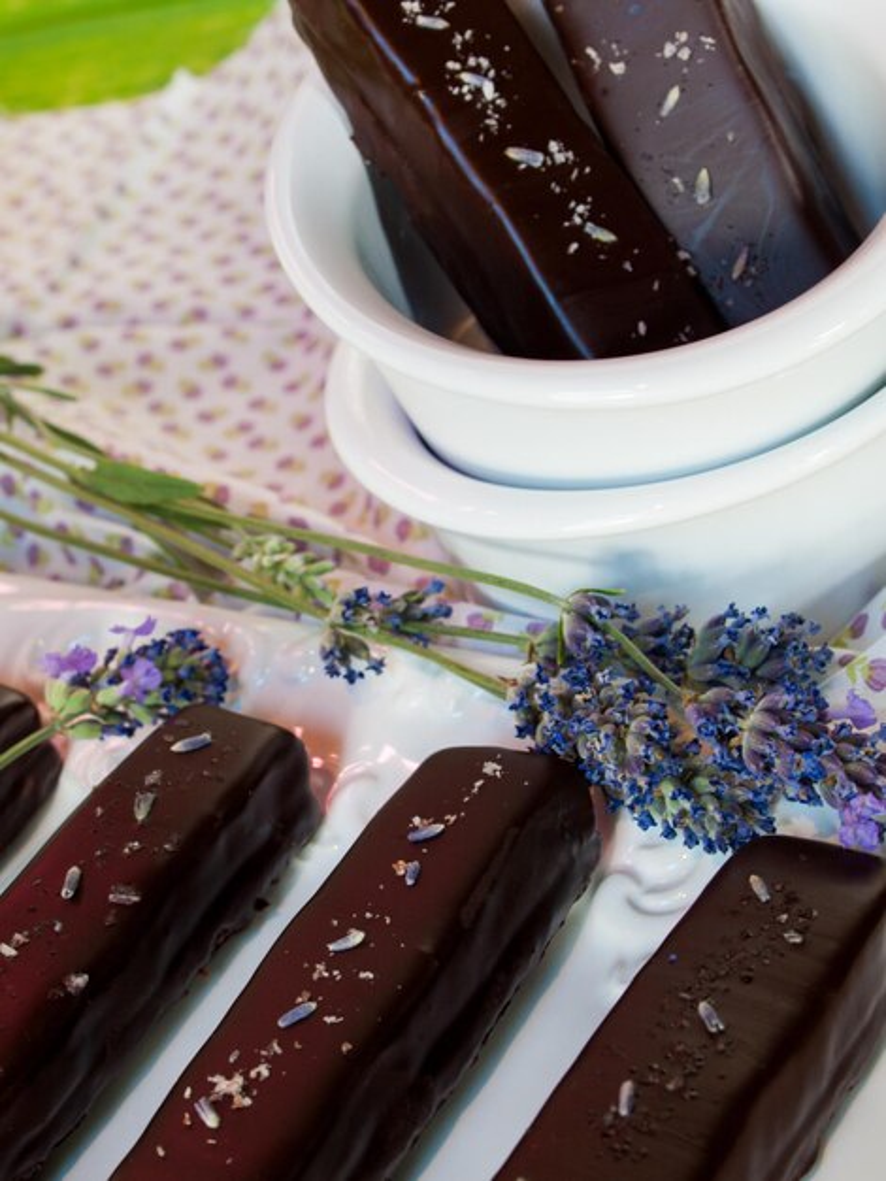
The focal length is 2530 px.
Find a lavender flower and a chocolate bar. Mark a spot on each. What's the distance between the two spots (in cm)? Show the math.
Lavender flower: at (132, 681), depth ≈ 41.9 cm
Chocolate bar: at (383, 978), depth ≈ 36.3 cm
Gap across the image ≈ 5.9 cm
Depth gap = 41.9 - 36.3 = 5.6 cm
Straight-line distance = sqrt(gap across the image^2 + depth gap^2) = sqrt(5.9^2 + 5.6^2) = 8.1 cm
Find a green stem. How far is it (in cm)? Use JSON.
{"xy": [370, 553], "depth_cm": 41.4}
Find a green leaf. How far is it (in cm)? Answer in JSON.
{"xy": [134, 483], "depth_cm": 45.9}
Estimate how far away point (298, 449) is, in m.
0.51
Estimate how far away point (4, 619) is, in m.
0.46
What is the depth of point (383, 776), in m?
0.41
